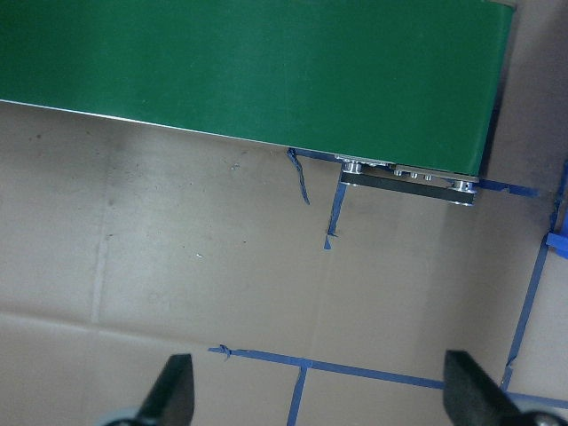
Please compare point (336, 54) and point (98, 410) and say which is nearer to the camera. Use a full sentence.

Point (336, 54) and point (98, 410) differ in depth, and the closer of them is point (336, 54).

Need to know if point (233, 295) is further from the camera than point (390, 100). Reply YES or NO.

YES.

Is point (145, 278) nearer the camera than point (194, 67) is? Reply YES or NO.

NO.

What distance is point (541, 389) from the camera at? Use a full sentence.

The scene depth at point (541, 389) is 48.8 cm.

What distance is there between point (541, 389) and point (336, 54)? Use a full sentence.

Point (541, 389) and point (336, 54) sit about 45.2 cm from each other.

